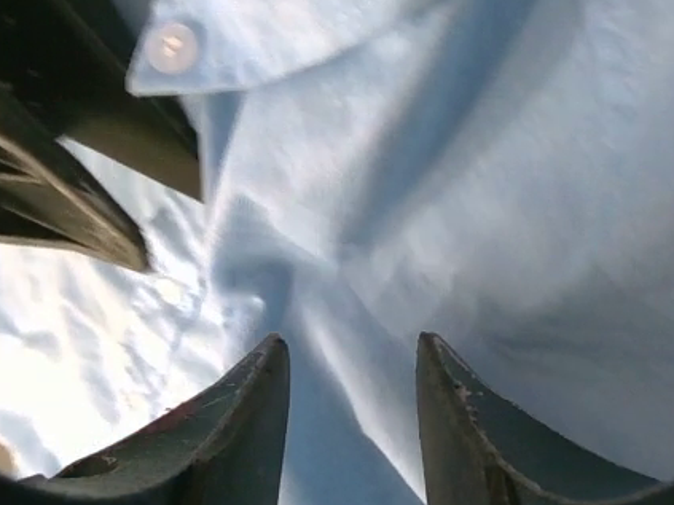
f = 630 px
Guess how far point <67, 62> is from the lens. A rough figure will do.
Roughly 0.19 meters from the viewpoint.

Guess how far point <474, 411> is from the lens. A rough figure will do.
Roughly 0.09 meters from the viewpoint.

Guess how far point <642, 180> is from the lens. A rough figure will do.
Roughly 0.11 meters from the viewpoint.

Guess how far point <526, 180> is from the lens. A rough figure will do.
Roughly 0.12 meters from the viewpoint.

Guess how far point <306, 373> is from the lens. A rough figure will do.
Roughly 0.17 meters from the viewpoint.

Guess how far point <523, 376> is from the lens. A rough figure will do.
Roughly 0.14 meters from the viewpoint.

